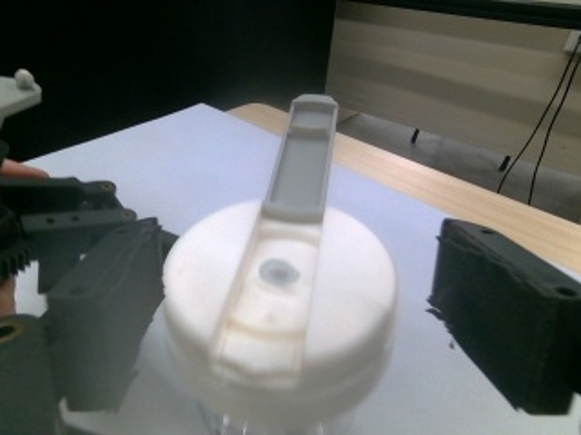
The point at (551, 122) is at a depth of 48.4 inches.
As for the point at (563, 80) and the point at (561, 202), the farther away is the point at (561, 202).
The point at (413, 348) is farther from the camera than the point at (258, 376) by 5.4 inches.
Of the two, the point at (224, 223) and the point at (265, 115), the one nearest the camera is the point at (224, 223).
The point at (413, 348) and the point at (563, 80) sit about 49.2 inches from each other.
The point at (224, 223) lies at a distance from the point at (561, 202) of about 70.2 inches.
